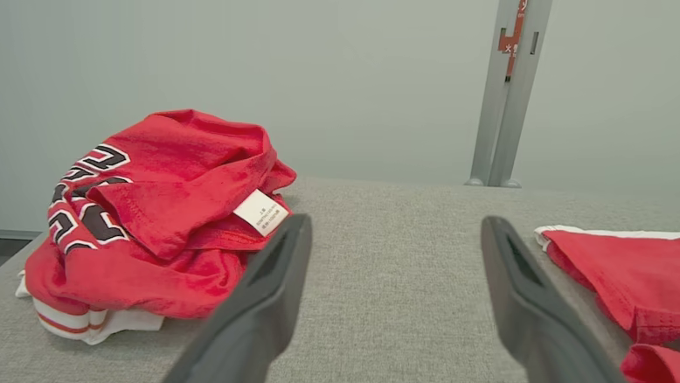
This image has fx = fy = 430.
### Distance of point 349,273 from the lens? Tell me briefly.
Point 349,273 has a depth from the camera of 30.9 cm.

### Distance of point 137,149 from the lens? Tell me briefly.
Point 137,149 has a depth from the camera of 34.8 cm.

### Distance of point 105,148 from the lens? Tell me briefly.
Point 105,148 has a depth from the camera of 34.3 cm.

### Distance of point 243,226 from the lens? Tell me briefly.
Point 243,226 has a depth from the camera of 31.9 cm.

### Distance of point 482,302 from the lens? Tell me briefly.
Point 482,302 has a depth from the camera of 27.9 cm.

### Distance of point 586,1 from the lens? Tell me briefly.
Point 586,1 has a depth from the camera of 61.8 cm.

